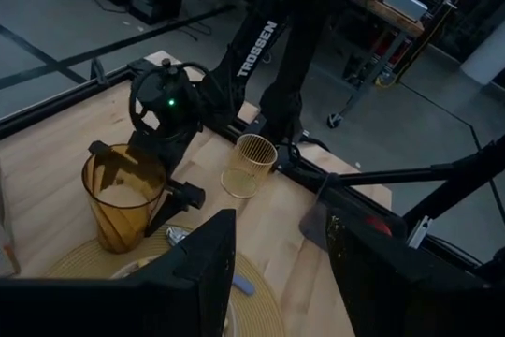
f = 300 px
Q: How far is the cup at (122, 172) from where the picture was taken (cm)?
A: Approx. 40.5 centimeters
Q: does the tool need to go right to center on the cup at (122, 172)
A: No
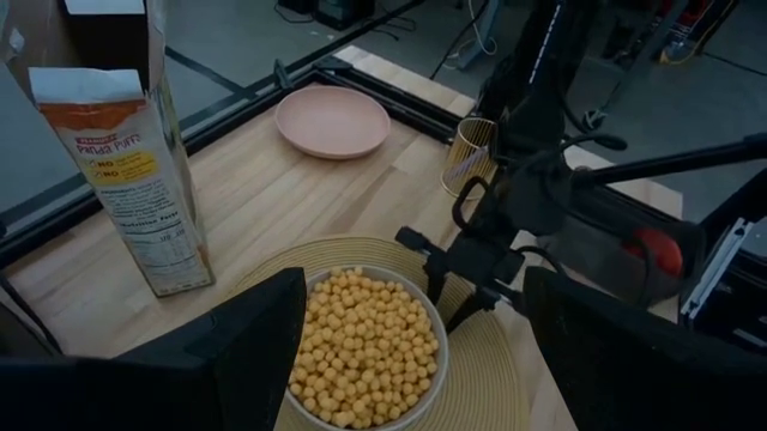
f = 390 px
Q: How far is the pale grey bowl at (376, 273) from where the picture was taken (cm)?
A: Approx. 43.1 centimeters
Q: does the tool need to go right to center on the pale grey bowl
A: No
